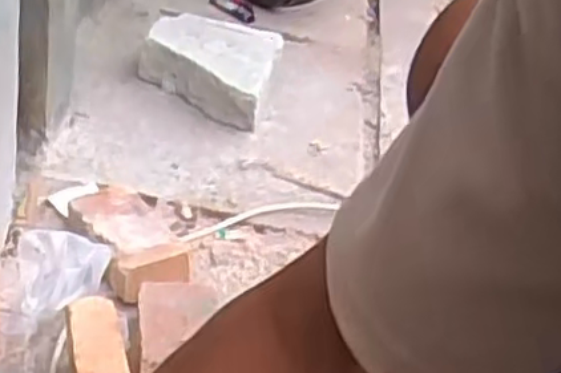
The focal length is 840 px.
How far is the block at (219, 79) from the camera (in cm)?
128.5
